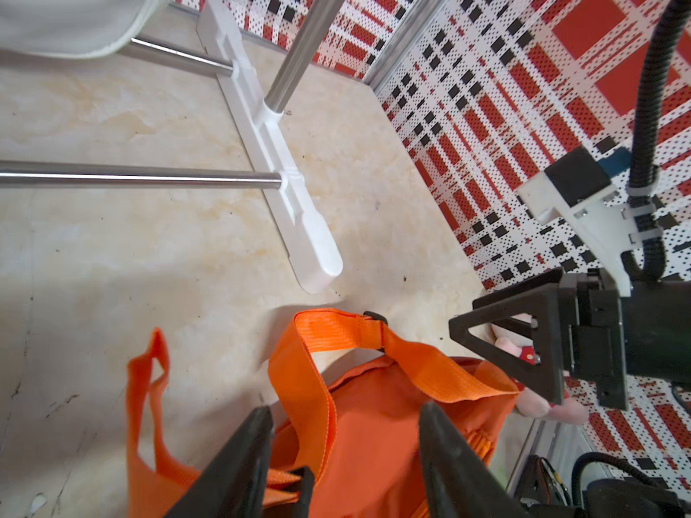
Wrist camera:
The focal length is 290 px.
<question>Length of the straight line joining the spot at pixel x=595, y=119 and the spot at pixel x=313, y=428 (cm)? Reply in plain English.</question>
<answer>The spot at pixel x=595, y=119 and the spot at pixel x=313, y=428 sit about 61 centimetres from each other.</answer>
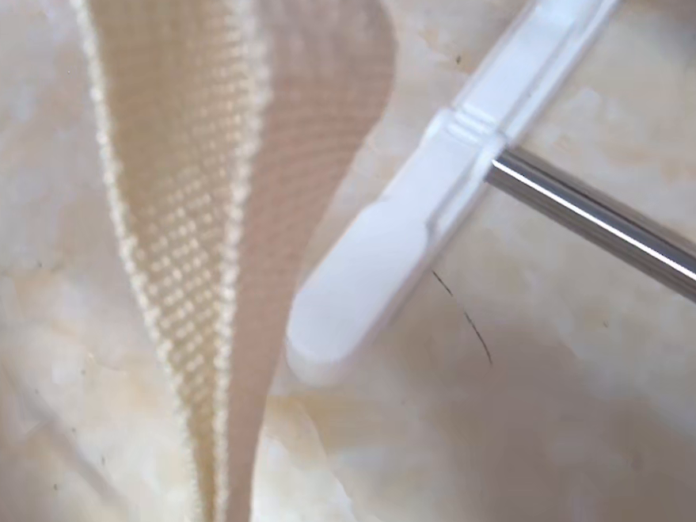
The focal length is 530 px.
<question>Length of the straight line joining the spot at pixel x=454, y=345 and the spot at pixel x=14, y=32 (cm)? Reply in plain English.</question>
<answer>The spot at pixel x=454, y=345 and the spot at pixel x=14, y=32 sit about 32 centimetres from each other.</answer>
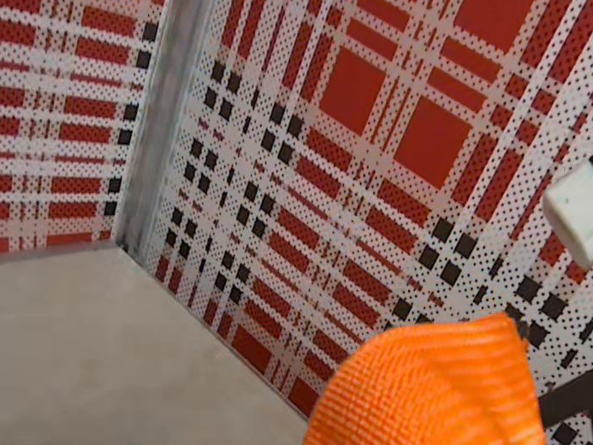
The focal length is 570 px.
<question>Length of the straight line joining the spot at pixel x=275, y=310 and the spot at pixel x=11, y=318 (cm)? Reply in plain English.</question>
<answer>The spot at pixel x=275, y=310 and the spot at pixel x=11, y=318 sit about 31 centimetres from each other.</answer>
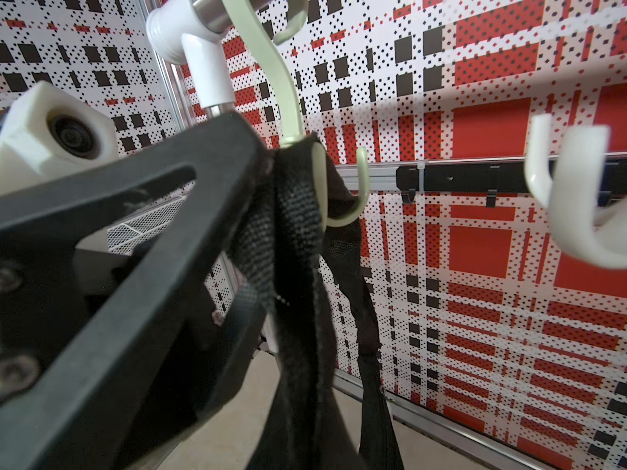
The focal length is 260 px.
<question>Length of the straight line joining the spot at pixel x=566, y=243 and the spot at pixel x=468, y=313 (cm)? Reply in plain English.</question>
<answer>The spot at pixel x=566, y=243 and the spot at pixel x=468, y=313 sit about 41 centimetres from each other.</answer>
